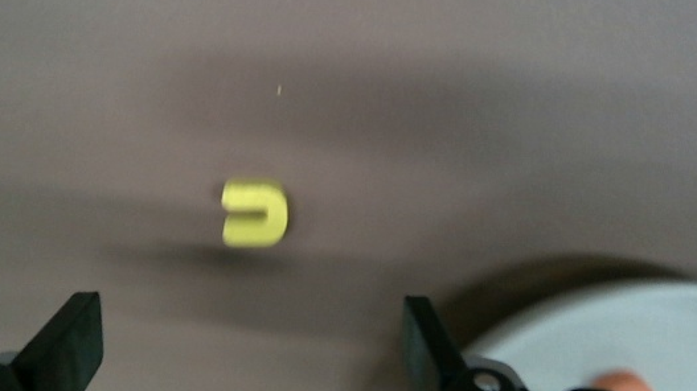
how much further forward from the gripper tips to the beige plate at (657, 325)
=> around 39 mm
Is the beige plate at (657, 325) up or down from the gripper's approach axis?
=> down
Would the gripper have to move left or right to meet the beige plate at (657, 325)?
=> right
